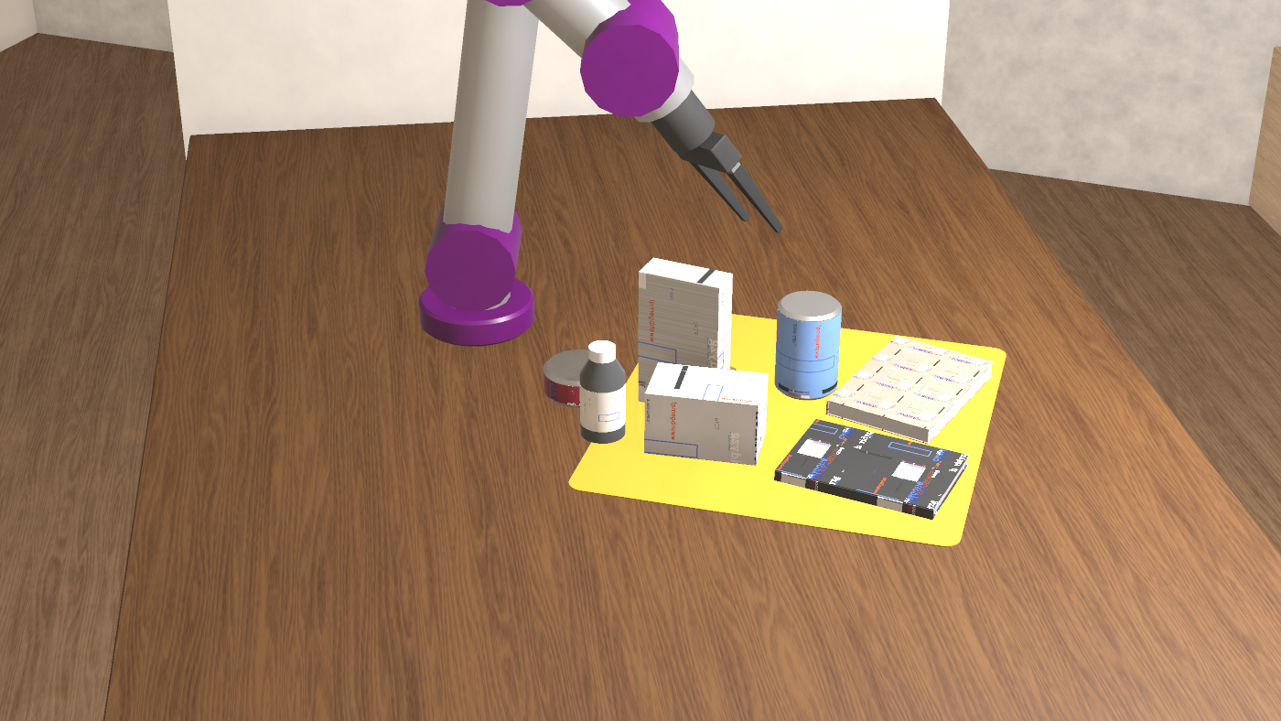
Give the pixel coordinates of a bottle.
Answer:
(602,395)

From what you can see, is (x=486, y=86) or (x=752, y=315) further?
(x=752, y=315)

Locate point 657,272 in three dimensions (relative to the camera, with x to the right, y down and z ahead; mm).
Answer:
(19, -99, 2228)

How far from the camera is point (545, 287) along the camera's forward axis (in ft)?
8.446

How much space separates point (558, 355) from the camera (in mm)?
2339

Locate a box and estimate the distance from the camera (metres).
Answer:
[683,317], 2.232 metres

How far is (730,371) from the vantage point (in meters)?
2.213

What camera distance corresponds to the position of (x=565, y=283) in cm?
258.6

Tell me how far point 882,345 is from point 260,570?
0.836 metres

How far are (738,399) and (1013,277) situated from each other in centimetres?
60.6

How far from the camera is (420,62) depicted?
3028 millimetres

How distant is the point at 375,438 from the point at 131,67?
11.226 ft

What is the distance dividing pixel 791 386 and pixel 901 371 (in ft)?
0.451

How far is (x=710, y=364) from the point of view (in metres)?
2.244

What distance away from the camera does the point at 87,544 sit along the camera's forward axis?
131.52 inches

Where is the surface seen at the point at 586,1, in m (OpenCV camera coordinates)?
(-0.061, -0.402, 2.219)

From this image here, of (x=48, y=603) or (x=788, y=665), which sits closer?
(x=788, y=665)

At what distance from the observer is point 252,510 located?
2.108 meters

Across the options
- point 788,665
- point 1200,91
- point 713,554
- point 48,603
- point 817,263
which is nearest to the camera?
point 788,665
